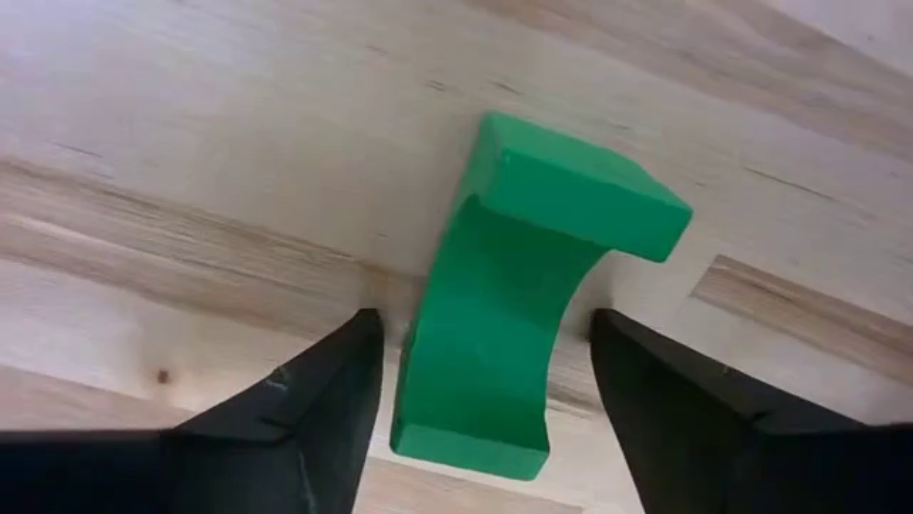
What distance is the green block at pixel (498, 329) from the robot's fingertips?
2.4 centimeters.
